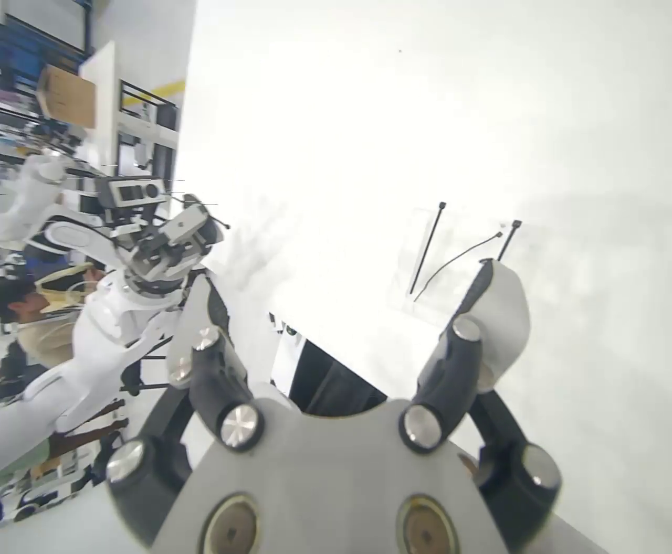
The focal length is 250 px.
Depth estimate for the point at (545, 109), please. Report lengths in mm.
187 millimeters

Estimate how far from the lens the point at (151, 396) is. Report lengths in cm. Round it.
301 centimeters

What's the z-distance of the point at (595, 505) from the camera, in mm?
172 millimeters

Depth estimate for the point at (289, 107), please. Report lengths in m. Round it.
0.35 meters

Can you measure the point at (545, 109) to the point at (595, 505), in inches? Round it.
12 inches

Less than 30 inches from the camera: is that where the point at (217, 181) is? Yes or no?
yes

